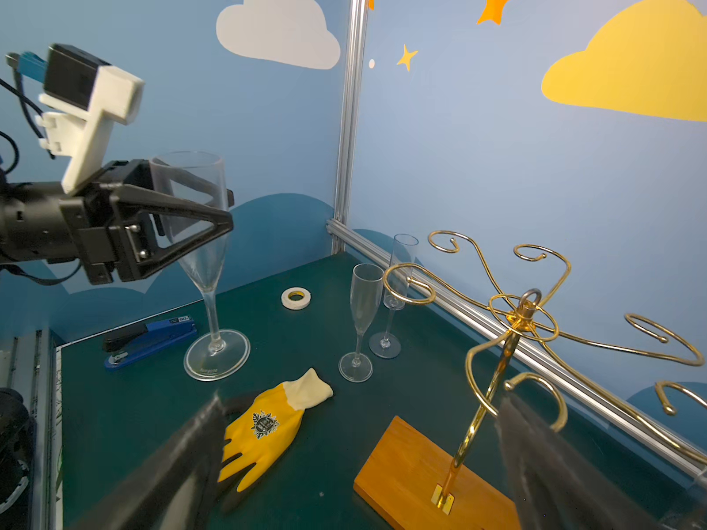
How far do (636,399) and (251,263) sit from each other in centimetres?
86.1

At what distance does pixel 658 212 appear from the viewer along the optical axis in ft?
1.42

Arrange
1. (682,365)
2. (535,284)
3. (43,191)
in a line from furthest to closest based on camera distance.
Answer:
(535,284) > (682,365) > (43,191)

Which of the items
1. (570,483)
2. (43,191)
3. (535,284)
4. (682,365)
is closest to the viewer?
(570,483)

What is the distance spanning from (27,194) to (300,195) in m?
0.65

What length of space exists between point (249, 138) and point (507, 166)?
22.66 inches

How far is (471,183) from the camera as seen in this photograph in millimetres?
643

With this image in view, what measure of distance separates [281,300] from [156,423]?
348 mm

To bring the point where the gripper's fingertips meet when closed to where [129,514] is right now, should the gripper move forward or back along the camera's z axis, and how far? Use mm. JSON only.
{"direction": "back", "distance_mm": 39}

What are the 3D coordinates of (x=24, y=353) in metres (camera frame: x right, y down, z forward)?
(-0.609, 0.152, 0.560)

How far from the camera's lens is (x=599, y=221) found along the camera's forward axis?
19.27 inches

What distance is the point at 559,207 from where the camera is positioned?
0.53m

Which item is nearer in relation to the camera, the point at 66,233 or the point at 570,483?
the point at 570,483

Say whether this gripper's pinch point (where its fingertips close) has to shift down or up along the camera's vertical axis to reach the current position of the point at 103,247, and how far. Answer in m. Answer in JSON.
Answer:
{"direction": "up", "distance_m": 0.058}

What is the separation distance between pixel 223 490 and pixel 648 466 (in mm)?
670

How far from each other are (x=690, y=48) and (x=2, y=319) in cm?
116.6

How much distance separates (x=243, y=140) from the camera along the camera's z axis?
0.69m

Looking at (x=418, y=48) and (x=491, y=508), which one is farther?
(x=418, y=48)

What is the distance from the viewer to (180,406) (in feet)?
1.69

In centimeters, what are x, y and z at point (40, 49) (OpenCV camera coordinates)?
(-48.8, -31.3, 44.4)

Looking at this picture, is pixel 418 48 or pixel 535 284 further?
pixel 418 48

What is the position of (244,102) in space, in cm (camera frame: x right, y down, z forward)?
(-24.9, -34.7, 66.1)

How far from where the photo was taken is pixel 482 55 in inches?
21.85

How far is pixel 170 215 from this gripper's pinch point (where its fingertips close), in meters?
0.22

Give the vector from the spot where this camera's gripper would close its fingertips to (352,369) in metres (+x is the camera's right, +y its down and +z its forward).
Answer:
(-0.002, 0.148, 0.514)

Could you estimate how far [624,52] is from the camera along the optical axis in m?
0.41

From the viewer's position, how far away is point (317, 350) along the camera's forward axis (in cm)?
64.9
